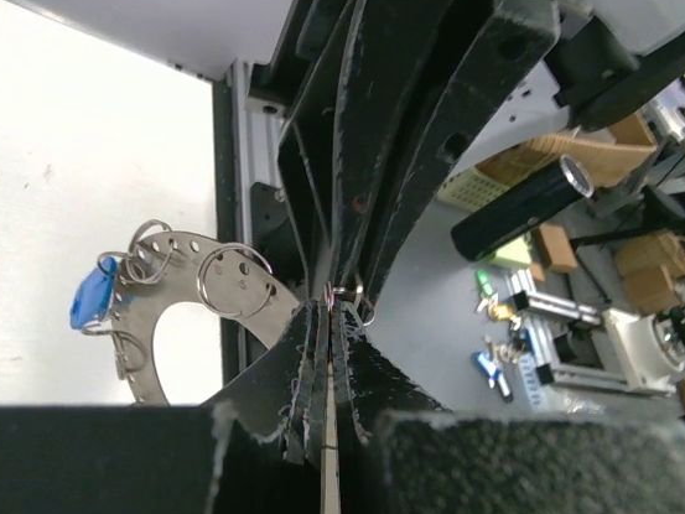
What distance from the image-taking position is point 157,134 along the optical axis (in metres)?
0.58

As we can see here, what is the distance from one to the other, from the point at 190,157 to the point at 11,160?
182 mm

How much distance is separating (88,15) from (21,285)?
0.36 metres

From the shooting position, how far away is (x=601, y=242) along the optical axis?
3.59 m

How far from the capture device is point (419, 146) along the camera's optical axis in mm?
164

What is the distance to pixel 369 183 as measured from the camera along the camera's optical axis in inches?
6.62

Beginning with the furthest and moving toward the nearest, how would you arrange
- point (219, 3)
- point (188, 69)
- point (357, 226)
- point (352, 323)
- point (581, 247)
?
point (581, 247), point (188, 69), point (219, 3), point (357, 226), point (352, 323)

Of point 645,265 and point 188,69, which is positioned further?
point 645,265

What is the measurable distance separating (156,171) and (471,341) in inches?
18.91

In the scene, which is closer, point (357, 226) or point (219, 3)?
point (357, 226)

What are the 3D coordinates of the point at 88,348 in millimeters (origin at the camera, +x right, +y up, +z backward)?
(-205, -74, -430)

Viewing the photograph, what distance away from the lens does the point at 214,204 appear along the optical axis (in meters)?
0.59

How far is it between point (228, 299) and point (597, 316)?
1.01 metres

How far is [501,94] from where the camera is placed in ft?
0.51

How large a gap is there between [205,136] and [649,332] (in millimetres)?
865

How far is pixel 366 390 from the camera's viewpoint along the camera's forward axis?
0.276 ft

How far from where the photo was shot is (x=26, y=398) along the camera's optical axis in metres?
0.39

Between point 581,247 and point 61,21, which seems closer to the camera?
point 61,21

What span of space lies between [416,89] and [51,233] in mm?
404

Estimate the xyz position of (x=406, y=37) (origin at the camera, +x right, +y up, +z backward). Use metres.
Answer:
(0.017, 0.058, -0.141)

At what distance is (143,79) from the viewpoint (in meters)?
0.61

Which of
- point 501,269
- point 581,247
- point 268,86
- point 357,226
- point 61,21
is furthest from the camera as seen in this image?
point 581,247

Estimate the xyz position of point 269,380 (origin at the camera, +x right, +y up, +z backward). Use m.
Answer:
(-0.012, -0.020, -0.088)
